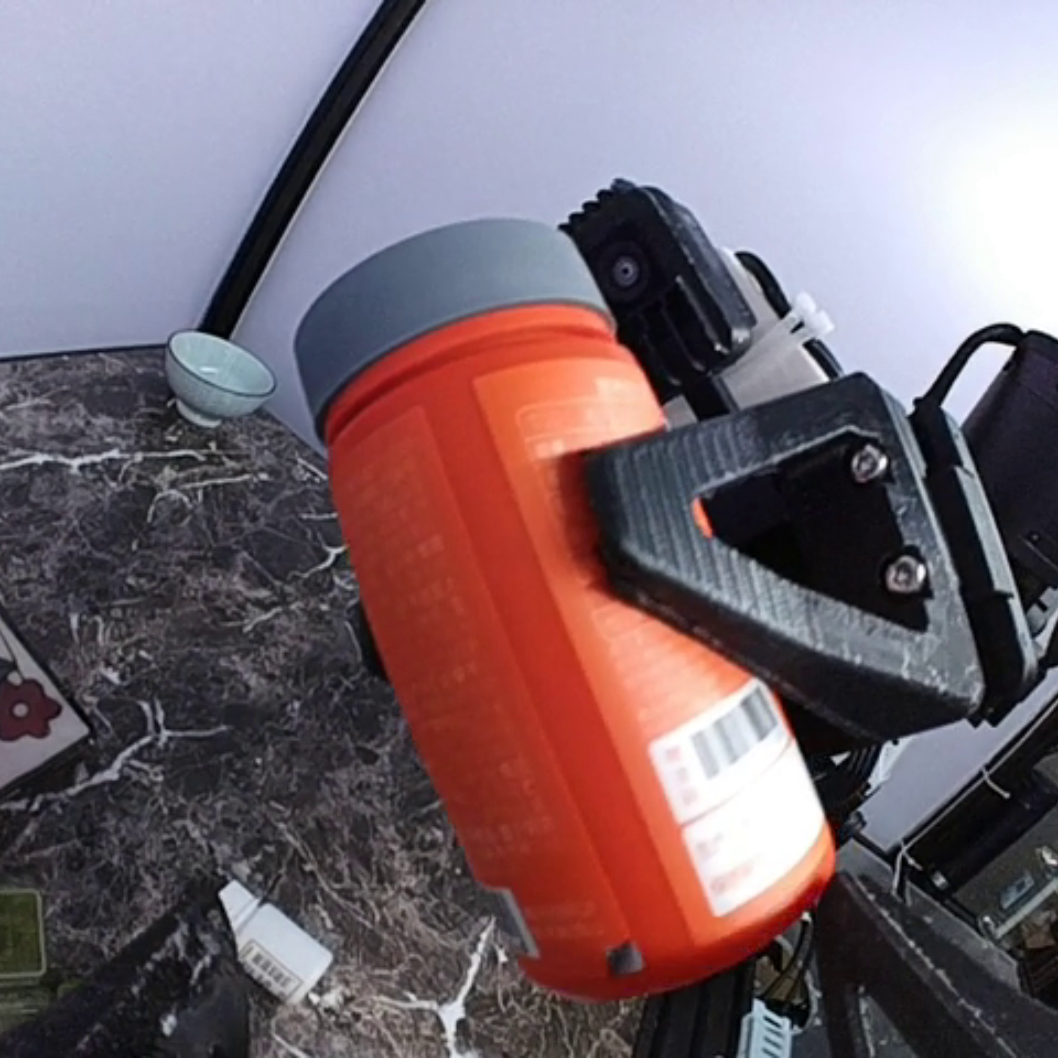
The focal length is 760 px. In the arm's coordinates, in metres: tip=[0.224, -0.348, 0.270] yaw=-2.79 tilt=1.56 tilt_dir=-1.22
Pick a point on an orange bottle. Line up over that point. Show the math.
Orange bottle: at (620, 781)
Where the gripper would land: (535, 934)
Error right in the picture ≈ -0.005 m (measured in the arm's xy plane; from this camera angle, the point appears right of the landing spot)
Error up in the picture ≈ 0.005 m
Picture right, in the arm's axes = (cos(yaw), sin(yaw)) = (cos(-2.79), sin(-2.79)) = (-0.939, -0.344)
Picture up, in the arm's axes = (-sin(yaw), cos(yaw)) = (0.344, -0.939)
Move = error right * picture right + error up * picture up = -0.005 * (-0.939, -0.344) + 0.005 * (0.344, -0.939) = (0.006, -0.003) m
Goal = tip + move = (0.224, -0.348) + (0.006, -0.003) = (0.230, -0.351) m
Length of the move = sqrt(0.006^2 + (-0.003)^2) = 0.007 m
Lined up before the move (within 0.02 m)? 0.007 < 0.02, so yes
